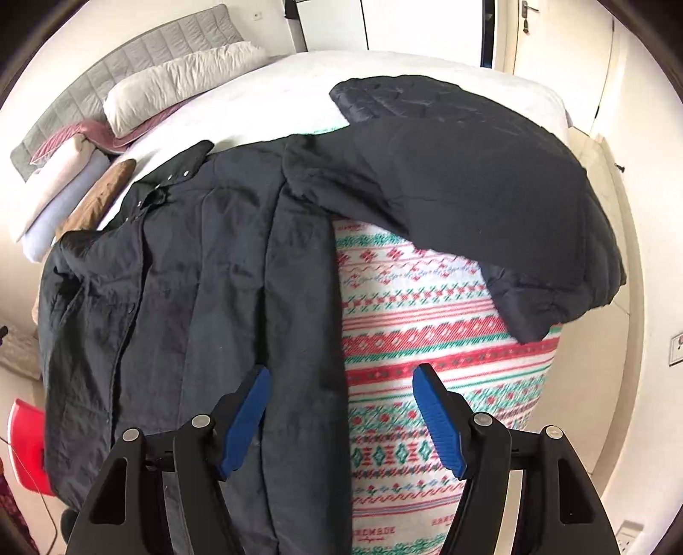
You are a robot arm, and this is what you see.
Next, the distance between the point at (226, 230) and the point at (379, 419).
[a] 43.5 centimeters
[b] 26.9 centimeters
b
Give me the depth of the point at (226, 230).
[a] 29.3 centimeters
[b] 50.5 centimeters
a
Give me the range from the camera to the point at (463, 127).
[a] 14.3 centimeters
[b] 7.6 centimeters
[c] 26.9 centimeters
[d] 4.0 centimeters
c
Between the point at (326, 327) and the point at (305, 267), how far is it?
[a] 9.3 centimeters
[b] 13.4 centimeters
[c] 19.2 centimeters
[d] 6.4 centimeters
d
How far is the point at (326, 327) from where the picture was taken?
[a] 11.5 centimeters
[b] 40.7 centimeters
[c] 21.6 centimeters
c
